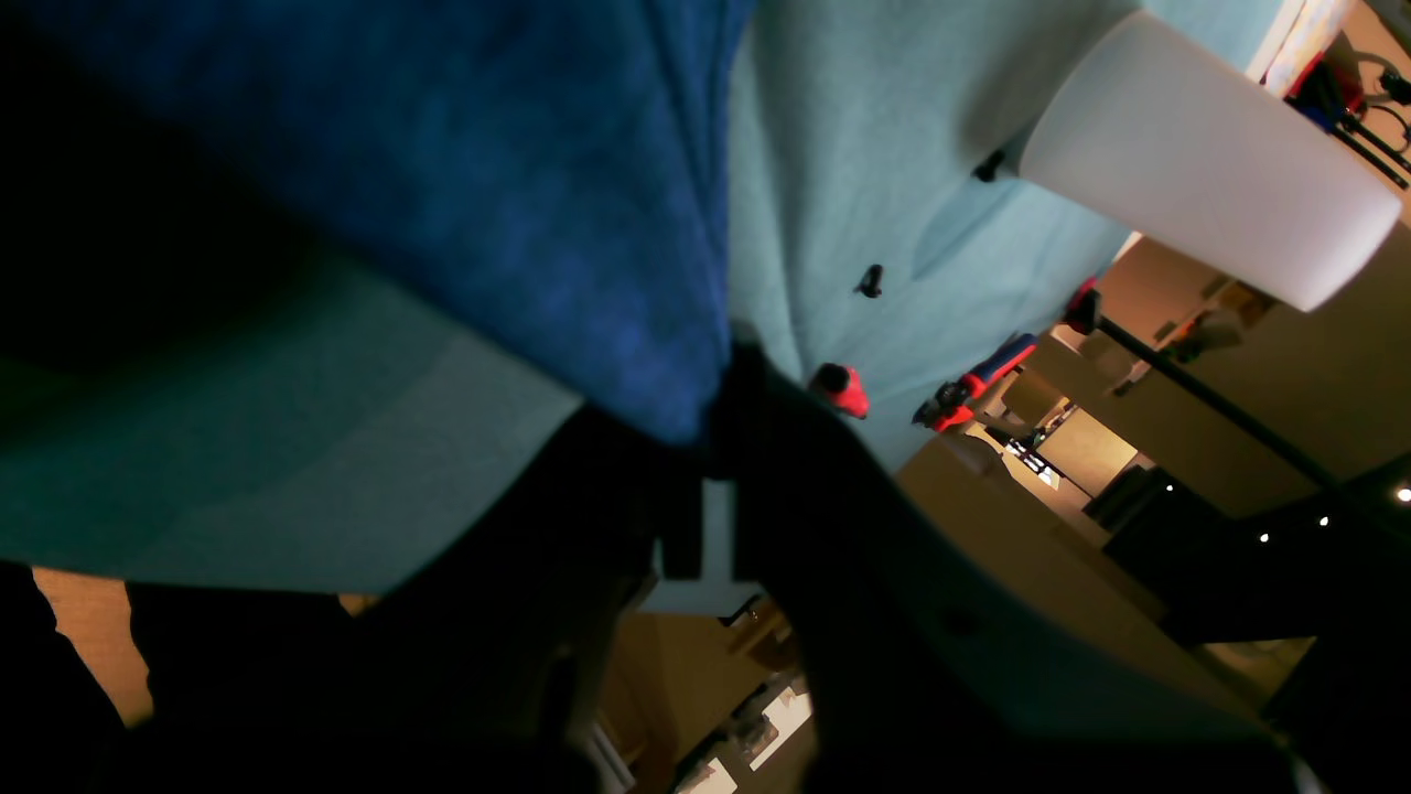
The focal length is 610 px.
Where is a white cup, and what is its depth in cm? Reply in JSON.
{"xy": [1201, 156], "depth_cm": 25.0}
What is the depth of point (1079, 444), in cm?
388.5
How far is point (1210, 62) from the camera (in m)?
0.26
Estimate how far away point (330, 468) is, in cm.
13.3
